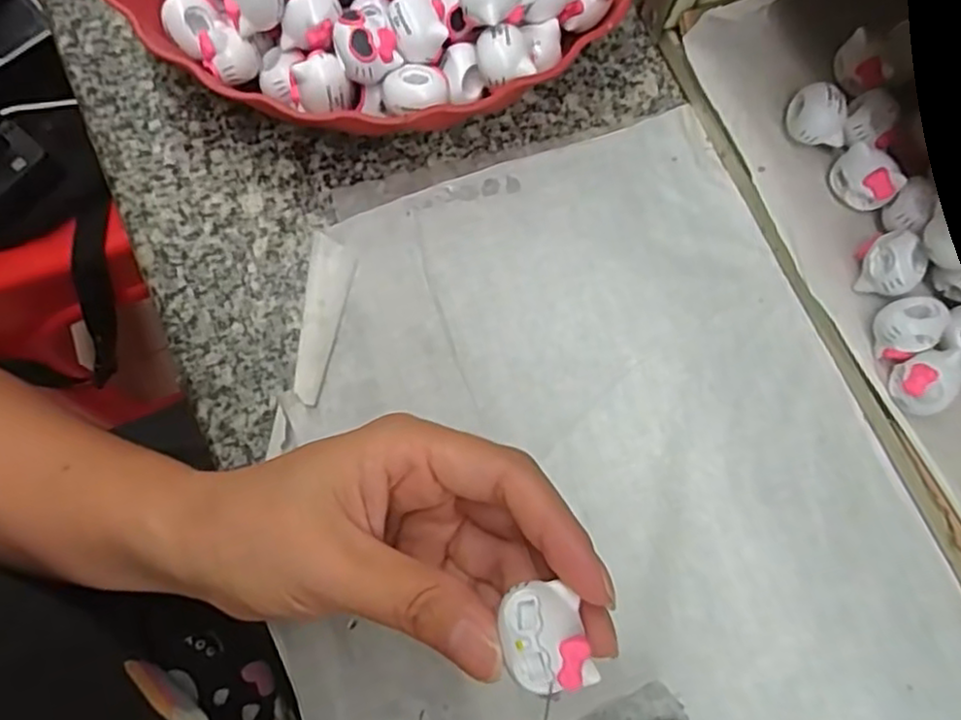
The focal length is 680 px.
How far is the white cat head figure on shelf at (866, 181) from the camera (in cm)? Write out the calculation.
Endpoints: (840, 154), (888, 203)
True size ≈ 2.7 cm
Size in the image = √((888 - 840)² + (203 - 154)²) = 69 px
Depth = focal length × true size / size in the image = 680 × 2.7 / 69 = 26.6 cm
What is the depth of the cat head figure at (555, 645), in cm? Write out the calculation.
Endpoints: (531, 580), (561, 692)
True size ≈ 2.7 cm
Size in the image = √((561 - 531)² + (692 - 580)²) = 116 px
Depth = focal length × true size / size in the image = 680 × 2.7 / 116 = 15.8 cm
